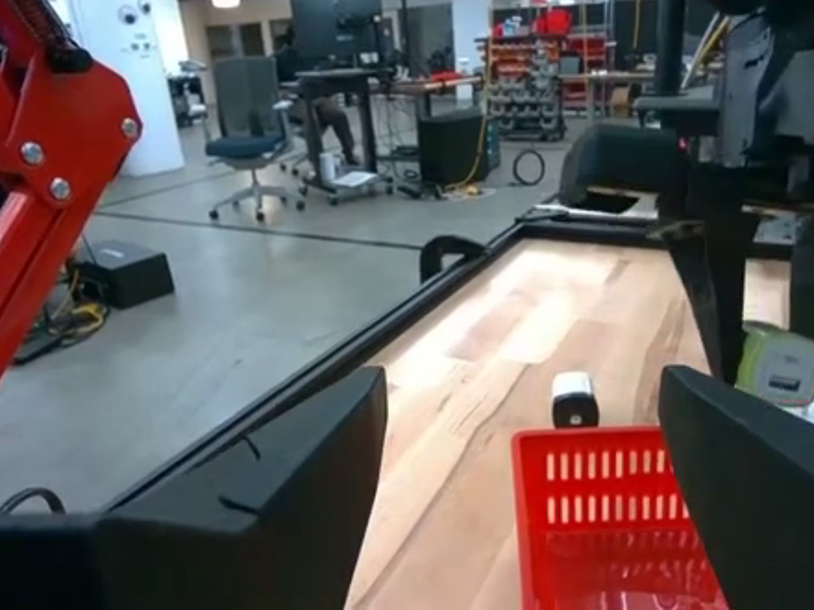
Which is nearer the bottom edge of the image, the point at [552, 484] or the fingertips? The point at [552, 484] is closer to the bottom edge than the fingertips.
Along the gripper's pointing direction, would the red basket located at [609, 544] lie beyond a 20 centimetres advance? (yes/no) no
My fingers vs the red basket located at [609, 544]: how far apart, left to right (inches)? I'd say 2.3 inches to the right.
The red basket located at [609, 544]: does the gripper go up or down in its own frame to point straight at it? You'd move down.
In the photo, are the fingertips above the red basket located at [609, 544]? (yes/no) Yes.
